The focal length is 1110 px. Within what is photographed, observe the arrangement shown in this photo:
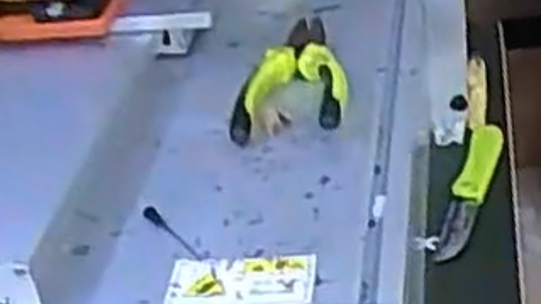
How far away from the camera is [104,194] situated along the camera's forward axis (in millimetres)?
625

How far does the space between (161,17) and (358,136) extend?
0.18 metres

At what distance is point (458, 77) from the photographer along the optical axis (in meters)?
0.85

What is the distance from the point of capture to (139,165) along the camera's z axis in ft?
2.14

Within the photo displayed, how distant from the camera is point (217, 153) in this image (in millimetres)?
655

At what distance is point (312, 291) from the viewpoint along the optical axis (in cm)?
52.5

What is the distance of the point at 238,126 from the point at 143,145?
6.2 cm

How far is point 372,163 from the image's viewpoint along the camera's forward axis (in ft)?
2.04

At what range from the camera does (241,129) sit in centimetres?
66.3

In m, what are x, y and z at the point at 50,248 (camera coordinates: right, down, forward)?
(-0.112, 0.050, 0.577)

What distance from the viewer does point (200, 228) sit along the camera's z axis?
1.911ft

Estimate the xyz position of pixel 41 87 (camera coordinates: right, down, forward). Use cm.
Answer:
(-14.8, -4.1, 74.0)

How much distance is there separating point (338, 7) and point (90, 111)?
0.22 meters

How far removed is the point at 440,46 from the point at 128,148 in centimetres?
27.5

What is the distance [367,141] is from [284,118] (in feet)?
0.20

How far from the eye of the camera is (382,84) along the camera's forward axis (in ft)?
2.38

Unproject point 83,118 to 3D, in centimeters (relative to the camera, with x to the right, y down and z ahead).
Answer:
(-11.7, -2.1, 71.5)
